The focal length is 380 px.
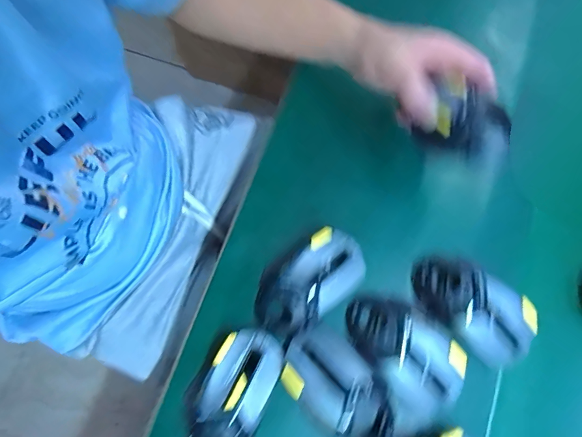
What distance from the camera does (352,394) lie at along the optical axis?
1.081 ft

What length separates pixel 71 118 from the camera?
31.1 cm

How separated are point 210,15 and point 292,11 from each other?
10.3cm

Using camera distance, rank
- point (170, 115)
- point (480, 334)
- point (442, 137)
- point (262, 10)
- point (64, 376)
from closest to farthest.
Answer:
point (442, 137) → point (480, 334) → point (262, 10) → point (170, 115) → point (64, 376)

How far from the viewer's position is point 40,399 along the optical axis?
100.4 cm

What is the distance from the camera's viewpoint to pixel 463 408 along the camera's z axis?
365 mm

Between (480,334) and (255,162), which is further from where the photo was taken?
(255,162)

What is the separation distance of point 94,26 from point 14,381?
1100 millimetres

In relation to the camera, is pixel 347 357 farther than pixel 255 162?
No

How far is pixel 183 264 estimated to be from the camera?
508 millimetres

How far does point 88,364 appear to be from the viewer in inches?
41.25

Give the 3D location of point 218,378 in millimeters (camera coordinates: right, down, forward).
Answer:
(-65, 144, 339)

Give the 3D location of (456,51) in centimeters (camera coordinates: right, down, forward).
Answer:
(14.6, -14.6, 33.2)

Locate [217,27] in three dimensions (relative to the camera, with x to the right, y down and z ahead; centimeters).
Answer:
(-8.4, -21.9, 43.2)

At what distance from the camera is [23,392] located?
1.005 metres

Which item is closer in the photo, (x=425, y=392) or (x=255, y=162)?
(x=425, y=392)

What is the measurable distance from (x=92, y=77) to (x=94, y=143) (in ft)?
0.248

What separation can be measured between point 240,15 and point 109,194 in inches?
9.45

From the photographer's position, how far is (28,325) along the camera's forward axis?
45.2 cm

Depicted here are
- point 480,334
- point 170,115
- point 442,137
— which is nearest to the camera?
point 442,137

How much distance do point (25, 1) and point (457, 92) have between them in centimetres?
31.8

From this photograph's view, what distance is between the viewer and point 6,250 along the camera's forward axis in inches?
10.53
